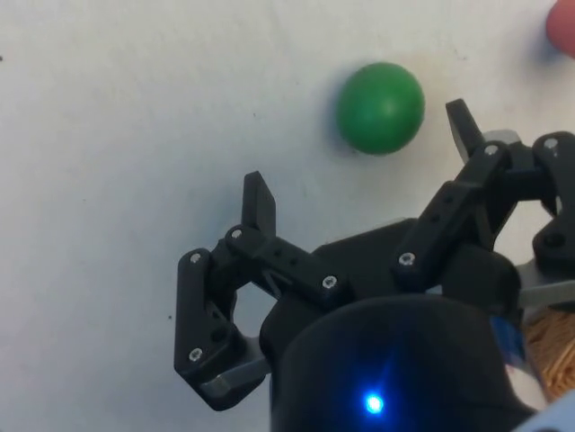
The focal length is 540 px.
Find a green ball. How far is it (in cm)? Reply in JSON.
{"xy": [382, 99], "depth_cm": 25.1}
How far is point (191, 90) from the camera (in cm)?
28.9
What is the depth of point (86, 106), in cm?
29.4
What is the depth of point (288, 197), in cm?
32.3
